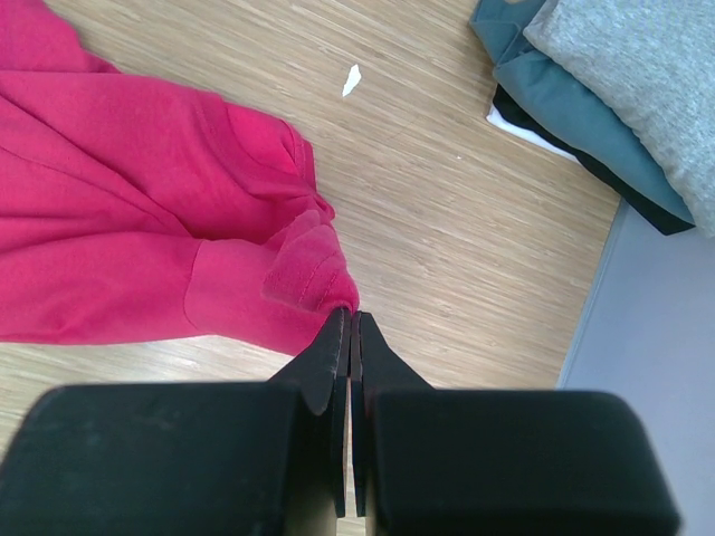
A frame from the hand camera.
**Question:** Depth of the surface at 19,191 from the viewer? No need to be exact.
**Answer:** Measured from the camera, the surface at 19,191 is 289 mm away.

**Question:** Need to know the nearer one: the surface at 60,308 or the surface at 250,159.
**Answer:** When the surface at 60,308 and the surface at 250,159 are compared by distance to the camera, the closer is the surface at 60,308.

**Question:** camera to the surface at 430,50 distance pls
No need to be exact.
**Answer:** From the viewpoint of this photo, the surface at 430,50 is 386 mm away.

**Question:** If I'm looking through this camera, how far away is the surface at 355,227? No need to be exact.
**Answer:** The photo places the surface at 355,227 at a depth of 382 mm.

